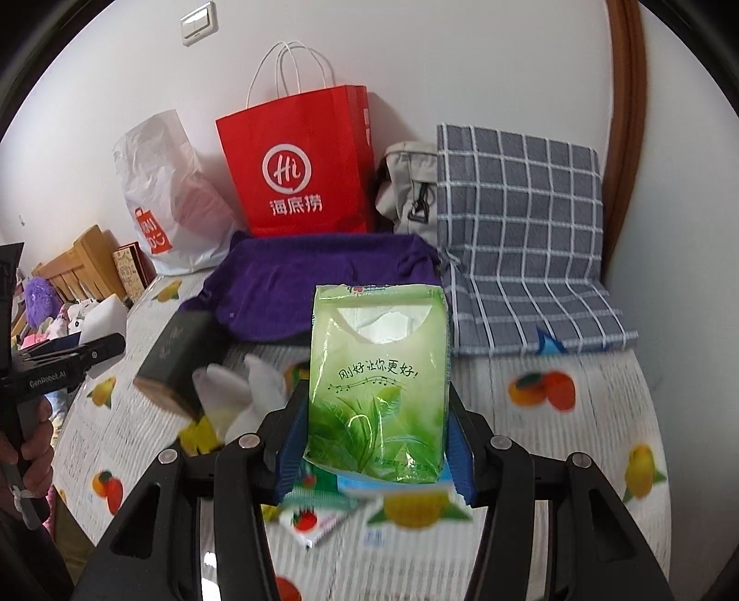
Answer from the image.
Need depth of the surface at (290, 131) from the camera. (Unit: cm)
34.7 cm
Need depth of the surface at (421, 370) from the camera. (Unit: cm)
9.9 cm
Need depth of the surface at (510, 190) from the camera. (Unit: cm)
32.0 cm
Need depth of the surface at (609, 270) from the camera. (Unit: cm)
46.5 cm
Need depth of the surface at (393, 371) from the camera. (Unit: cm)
10.0 cm
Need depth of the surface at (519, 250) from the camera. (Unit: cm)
35.4 cm
